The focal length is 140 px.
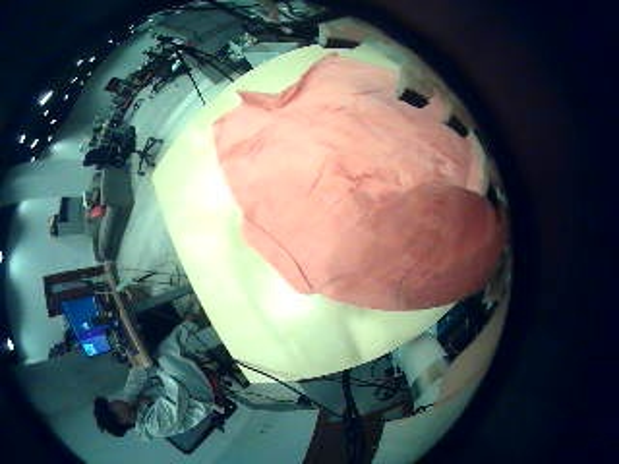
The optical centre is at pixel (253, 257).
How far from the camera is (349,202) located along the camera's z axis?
17.6 cm

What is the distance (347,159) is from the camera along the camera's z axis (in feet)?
0.523

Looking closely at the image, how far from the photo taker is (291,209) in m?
0.220

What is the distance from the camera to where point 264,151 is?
8.61 inches

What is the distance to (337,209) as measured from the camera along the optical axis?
0.185m

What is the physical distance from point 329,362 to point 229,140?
0.497 m

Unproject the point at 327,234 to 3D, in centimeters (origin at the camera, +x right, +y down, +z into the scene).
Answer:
(10.9, -3.2, 19.5)

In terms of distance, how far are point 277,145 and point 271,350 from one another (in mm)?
406

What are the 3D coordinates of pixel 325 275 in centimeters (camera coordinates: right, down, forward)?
(10.9, 2.8, 20.2)

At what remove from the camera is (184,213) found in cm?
35.4

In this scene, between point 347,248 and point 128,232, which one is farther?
point 128,232

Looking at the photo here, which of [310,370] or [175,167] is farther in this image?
[175,167]

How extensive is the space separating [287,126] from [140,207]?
274.8 centimetres

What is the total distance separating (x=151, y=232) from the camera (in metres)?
1.833

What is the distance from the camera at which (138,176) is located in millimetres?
1993

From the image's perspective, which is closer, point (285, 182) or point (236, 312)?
point (285, 182)

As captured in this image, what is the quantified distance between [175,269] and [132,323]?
993 mm

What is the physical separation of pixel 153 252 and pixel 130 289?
91.6 centimetres

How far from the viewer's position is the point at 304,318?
248 millimetres

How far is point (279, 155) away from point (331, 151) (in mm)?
84

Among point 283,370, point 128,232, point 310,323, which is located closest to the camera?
point 310,323

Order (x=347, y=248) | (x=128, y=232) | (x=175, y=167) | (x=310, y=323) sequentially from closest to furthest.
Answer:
(x=347, y=248)
(x=310, y=323)
(x=175, y=167)
(x=128, y=232)

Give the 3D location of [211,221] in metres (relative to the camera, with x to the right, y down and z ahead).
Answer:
(-0.093, -0.081, 0.315)
